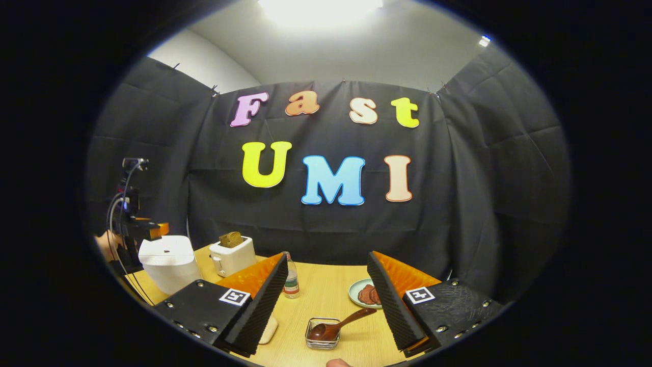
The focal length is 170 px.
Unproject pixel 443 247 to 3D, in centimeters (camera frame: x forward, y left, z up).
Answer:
(66.1, -62.4, -37.4)

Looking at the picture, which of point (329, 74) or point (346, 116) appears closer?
point (346, 116)

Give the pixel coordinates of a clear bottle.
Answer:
(290, 279)

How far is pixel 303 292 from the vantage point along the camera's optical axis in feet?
1.600

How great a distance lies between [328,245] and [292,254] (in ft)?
0.736

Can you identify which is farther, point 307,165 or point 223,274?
point 307,165

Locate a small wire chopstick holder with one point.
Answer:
(323, 344)

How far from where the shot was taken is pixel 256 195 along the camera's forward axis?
2.992 ft

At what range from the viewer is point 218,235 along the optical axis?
89.3cm

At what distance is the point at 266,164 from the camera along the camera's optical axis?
0.924 metres

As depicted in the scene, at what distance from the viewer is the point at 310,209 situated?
88.9cm

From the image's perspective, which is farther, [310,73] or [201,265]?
[310,73]

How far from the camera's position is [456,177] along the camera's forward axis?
2.236 ft

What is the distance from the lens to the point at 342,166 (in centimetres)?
89.7

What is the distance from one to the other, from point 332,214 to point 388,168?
1.398ft

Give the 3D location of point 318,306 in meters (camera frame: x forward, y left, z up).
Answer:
(0.406, 0.029, -0.449)

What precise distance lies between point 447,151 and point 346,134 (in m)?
0.644

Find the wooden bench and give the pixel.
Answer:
(326, 298)

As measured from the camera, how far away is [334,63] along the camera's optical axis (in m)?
1.779

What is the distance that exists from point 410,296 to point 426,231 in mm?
910
